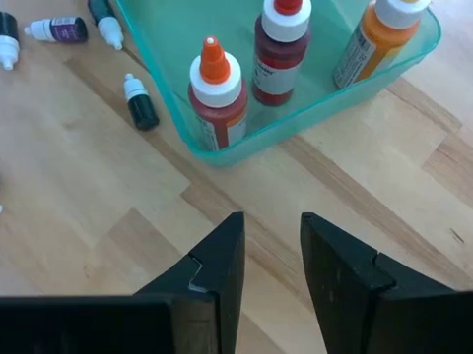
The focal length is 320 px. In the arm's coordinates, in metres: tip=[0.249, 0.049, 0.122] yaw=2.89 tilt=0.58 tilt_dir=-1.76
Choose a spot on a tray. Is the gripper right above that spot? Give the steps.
Tray: at (232, 147)
Where the gripper would land: (271, 240)
Error right in the picture ≈ -0.026 m
Error up in the picture ≈ 0.055 m
Picture right, in the arm's axes = (cos(yaw), sin(yaw)) = (cos(2.89), sin(2.89)) = (-0.969, 0.249)
Picture up, in the arm's axes = (-sin(yaw), cos(yaw)) = (-0.249, -0.969)
Move = error right × picture right + error up × picture up = -0.026 × (-0.969, 0.249) + 0.055 × (-0.249, -0.969) = (0.011, -0.060) m
Target = tip + move = (0.249, 0.049) + (0.011, -0.060) = (0.260, -0.011) m
Length of the move = √(0.011² + (-0.060)²) = 0.061 m
Lined up (within 0.02 m)? 0.061 ≥ 0.02, so no
